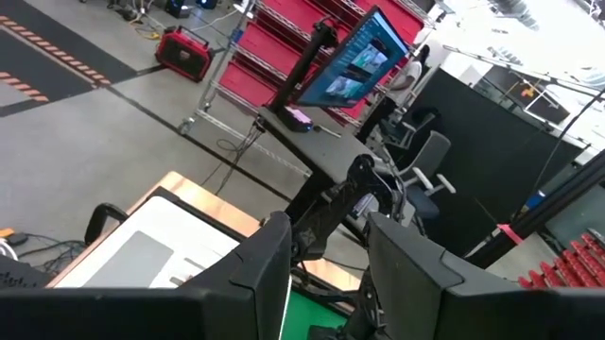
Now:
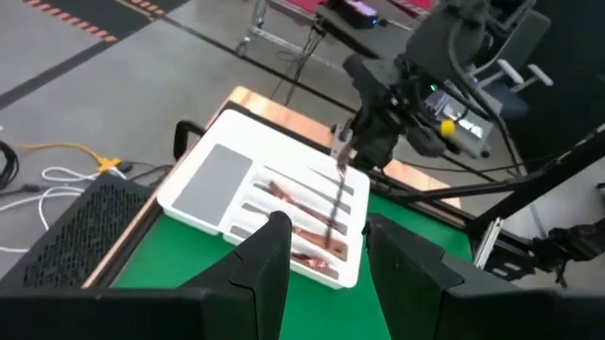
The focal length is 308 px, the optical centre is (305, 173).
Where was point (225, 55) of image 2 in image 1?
[166, 131]
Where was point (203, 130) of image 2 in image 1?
[125, 216]
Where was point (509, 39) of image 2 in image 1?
[421, 152]
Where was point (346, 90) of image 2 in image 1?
[282, 178]
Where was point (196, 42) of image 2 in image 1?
[137, 115]
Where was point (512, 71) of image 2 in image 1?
[424, 178]
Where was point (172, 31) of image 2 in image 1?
[114, 101]
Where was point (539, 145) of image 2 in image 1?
[449, 244]
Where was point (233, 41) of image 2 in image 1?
[176, 119]
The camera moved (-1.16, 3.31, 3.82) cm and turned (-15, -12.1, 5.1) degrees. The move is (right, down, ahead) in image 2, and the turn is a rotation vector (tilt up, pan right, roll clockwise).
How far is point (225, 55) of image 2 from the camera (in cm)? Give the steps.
Match in image 1: (166, 131)
Lens distortion: small
Corrected for the turn = (166, 131) rotated by (15, 12.1, -5.1) degrees = (226, 60)
Parallax in y = 60 - 55 = 5 px, too small to triangulate
Estimated depth ≈ 243.8 cm
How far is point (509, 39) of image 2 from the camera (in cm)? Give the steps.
Match in image 1: (421, 152)
Lens distortion: small
Corrected for the turn = (421, 152) rotated by (15, 12.1, -5.1) degrees = (507, 44)
Parallax in y = 44 - 39 = 5 px, too small to triangulate
Estimated depth ≈ 236.3 cm
